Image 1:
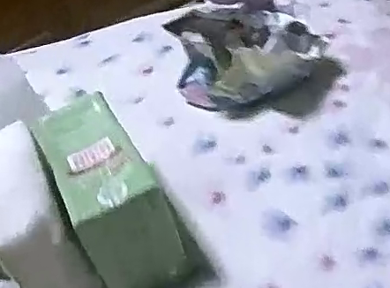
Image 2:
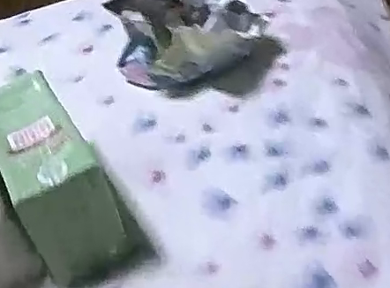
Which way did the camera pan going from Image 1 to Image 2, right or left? Right
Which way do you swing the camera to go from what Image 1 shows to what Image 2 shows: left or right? Right
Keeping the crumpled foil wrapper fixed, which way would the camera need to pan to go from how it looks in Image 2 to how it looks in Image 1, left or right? Left
